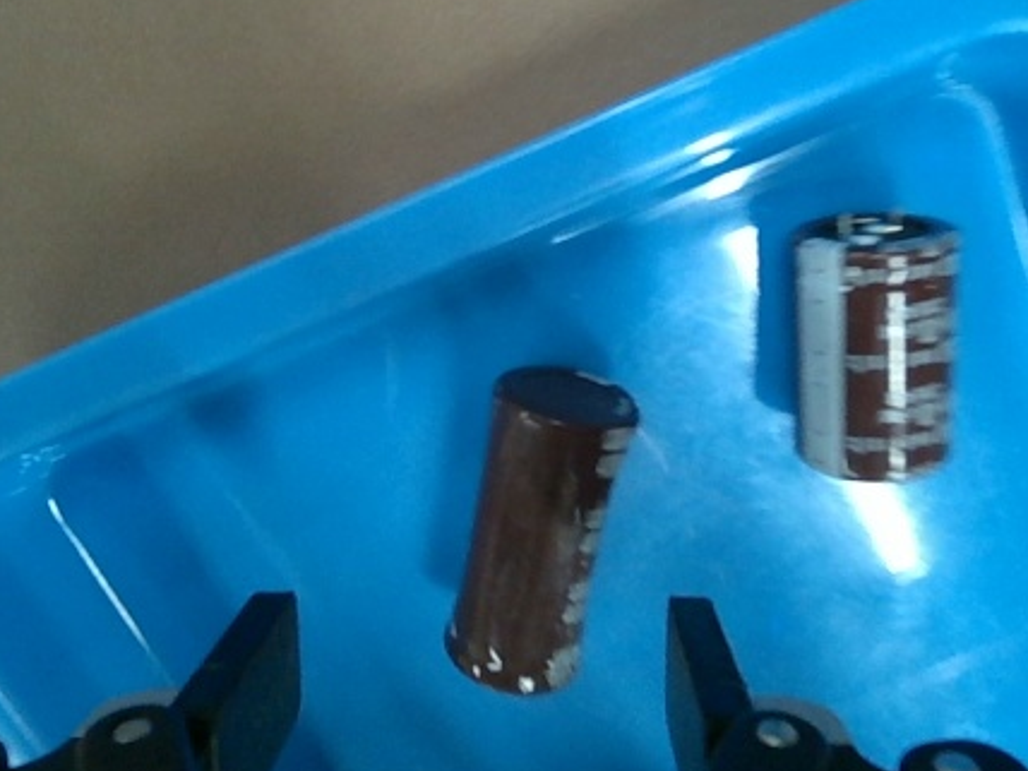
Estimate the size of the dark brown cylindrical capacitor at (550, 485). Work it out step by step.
Actual size: about 6.5 cm
Edges: (510, 689), (573, 371)
Size in pixels = sqrt((573 - 510)^2 + (689 - 371)^2) = 324 px
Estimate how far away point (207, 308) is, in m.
0.160
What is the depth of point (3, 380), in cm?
16.4
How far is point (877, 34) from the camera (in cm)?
14.7
